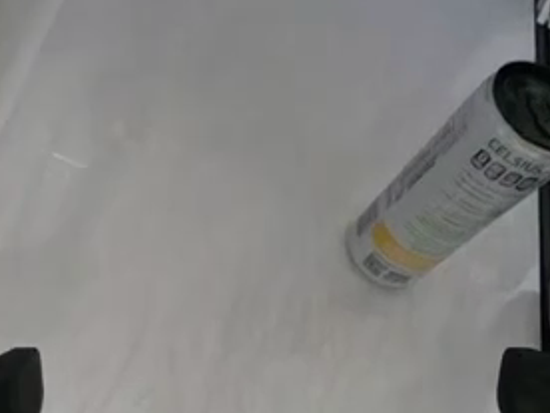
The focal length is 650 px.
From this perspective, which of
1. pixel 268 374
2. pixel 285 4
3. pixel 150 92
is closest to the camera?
pixel 268 374

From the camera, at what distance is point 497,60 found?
1.992 feet

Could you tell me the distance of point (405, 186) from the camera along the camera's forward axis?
38.3cm

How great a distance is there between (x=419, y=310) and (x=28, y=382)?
1.221 feet

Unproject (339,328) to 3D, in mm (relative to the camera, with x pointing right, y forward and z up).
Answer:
(40, 411, -77)

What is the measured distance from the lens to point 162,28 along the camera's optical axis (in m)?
0.483

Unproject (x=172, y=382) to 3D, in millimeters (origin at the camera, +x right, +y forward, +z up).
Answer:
(-58, 352, -99)

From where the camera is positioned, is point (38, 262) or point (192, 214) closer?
point (38, 262)

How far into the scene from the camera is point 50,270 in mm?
359

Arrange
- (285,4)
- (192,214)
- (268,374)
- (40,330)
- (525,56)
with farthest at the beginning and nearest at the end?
(525,56), (285,4), (192,214), (268,374), (40,330)

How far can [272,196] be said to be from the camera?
44.3 centimetres

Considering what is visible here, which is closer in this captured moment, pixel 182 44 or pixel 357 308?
pixel 357 308

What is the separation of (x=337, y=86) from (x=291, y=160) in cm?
8.8

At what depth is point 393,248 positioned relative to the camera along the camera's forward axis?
1.323 feet

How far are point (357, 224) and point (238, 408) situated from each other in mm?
148

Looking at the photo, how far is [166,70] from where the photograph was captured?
46.4cm

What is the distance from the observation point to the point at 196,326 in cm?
37.5

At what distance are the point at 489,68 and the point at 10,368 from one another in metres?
0.571

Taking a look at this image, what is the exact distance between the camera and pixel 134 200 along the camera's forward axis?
15.83 inches

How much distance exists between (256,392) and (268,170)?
6.16 inches

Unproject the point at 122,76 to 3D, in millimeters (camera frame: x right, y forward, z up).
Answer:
(-107, 447, 89)

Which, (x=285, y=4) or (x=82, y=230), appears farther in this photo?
(x=285, y=4)

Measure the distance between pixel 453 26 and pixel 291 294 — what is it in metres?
0.327
